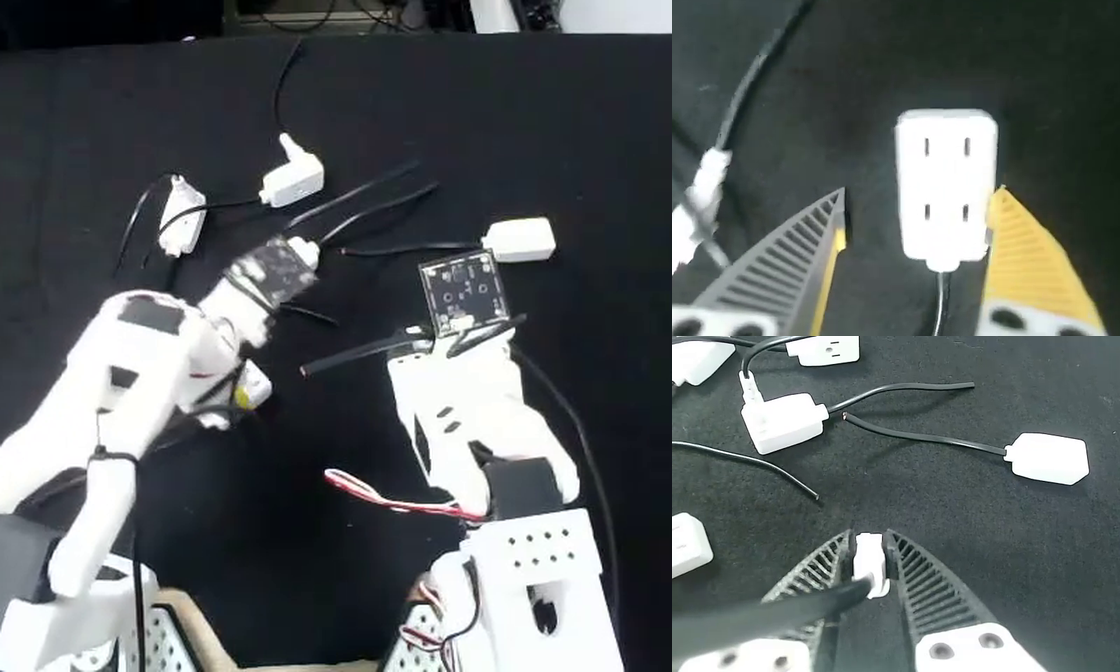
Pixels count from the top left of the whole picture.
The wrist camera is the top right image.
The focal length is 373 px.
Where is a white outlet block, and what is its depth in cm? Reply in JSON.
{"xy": [945, 185], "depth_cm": 11.8}
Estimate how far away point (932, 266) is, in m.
0.127
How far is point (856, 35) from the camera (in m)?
0.128
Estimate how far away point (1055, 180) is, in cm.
13.0
